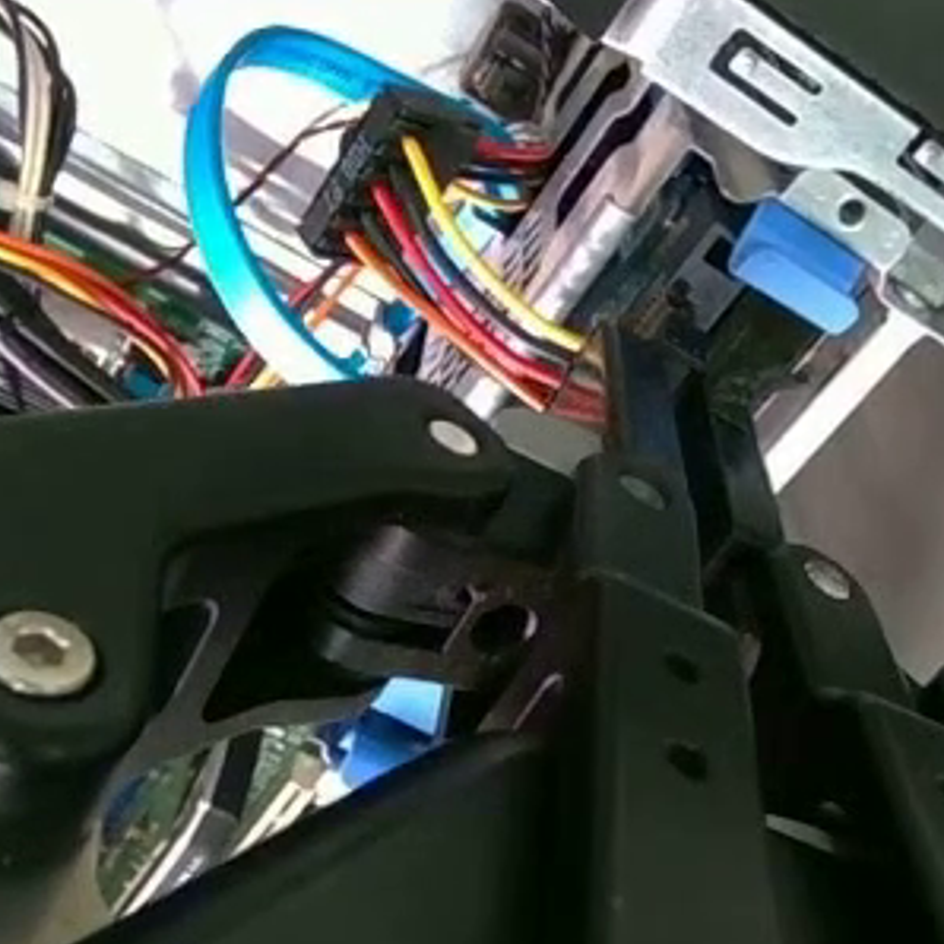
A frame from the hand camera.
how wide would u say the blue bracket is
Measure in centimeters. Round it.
1 cm.
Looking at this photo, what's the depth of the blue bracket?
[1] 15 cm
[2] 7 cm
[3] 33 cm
1
